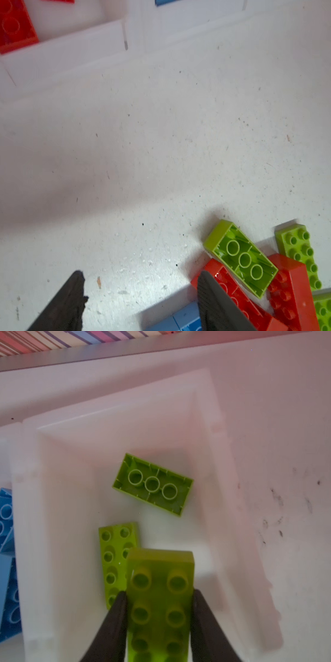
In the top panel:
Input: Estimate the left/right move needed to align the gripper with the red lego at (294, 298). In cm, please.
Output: right by 14.0 cm
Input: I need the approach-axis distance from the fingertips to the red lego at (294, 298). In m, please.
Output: about 0.051 m
